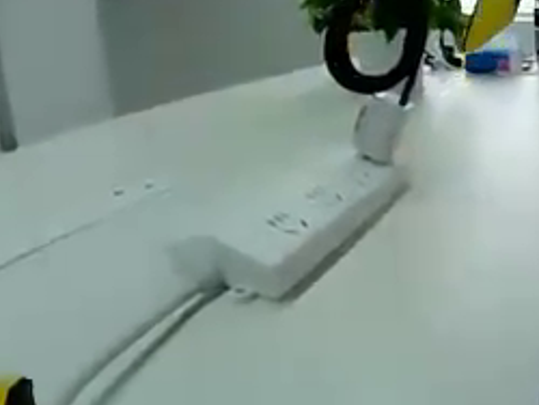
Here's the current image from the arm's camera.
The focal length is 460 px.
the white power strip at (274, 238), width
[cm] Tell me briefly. I'd estimate 5.7 cm.
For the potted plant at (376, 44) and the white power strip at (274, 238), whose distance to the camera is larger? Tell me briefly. The potted plant is the more distant one.
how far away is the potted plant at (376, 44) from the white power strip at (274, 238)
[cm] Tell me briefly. They're about 70.6 cm apart.
